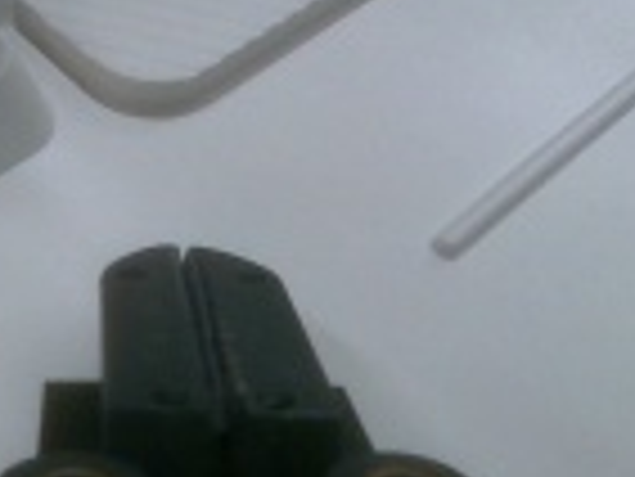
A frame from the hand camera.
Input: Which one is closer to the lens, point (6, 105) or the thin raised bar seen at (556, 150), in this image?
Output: Point (6, 105)
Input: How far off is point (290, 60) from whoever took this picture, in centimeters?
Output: About 14.8 centimeters
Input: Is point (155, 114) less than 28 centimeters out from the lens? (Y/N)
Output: Y
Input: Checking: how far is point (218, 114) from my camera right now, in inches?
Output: About 5.5 inches
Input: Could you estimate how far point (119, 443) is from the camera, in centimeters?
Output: About 7.4 centimeters
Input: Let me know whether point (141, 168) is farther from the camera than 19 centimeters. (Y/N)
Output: N
